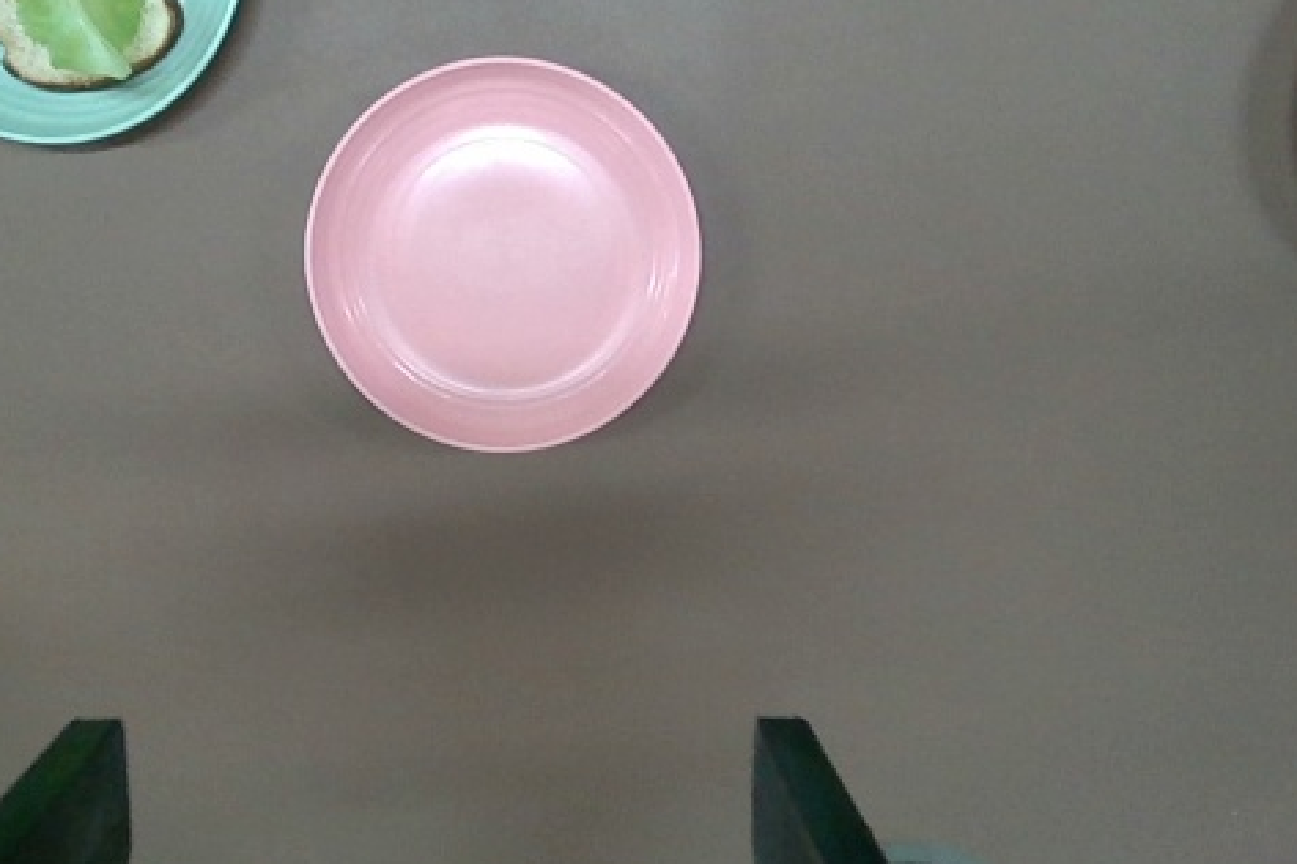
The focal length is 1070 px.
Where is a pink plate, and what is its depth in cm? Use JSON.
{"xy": [505, 250], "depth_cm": 55.1}
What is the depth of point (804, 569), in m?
0.581
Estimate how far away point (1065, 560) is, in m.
0.579
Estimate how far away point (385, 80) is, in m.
0.546
